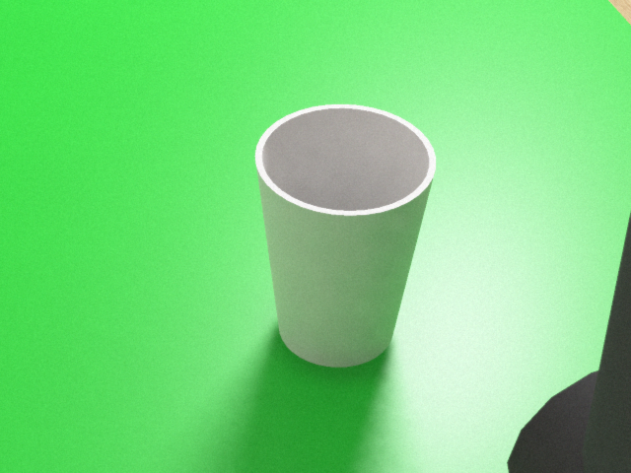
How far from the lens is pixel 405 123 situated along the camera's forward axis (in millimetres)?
716

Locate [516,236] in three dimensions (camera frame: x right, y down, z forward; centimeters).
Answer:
(10.7, 0.0, 82.1)

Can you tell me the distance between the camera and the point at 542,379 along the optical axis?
0.74 m

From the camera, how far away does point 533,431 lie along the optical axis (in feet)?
1.75

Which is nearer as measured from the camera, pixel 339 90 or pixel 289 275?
pixel 289 275

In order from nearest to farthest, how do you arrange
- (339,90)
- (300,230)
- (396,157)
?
(300,230), (396,157), (339,90)

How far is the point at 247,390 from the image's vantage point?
0.73 metres

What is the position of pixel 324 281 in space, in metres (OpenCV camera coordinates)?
(0.004, 0.020, 0.697)

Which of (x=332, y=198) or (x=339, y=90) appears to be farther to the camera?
(x=339, y=90)

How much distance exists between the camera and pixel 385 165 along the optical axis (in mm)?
733

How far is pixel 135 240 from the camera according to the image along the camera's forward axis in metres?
0.81

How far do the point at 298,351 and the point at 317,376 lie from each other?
0.02 meters

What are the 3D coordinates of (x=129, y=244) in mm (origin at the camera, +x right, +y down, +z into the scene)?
(-98, 4, 806)

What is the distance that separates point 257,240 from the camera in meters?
0.81

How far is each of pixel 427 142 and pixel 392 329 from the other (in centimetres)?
10.0

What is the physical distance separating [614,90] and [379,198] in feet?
0.81

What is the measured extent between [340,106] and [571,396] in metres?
0.24

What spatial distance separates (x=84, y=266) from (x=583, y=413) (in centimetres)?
34.4

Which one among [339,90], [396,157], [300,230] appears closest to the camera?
[300,230]

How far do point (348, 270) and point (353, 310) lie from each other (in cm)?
2.9

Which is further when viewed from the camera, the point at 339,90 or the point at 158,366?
the point at 339,90

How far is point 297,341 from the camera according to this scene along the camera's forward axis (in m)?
0.74

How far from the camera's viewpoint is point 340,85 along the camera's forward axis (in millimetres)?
923
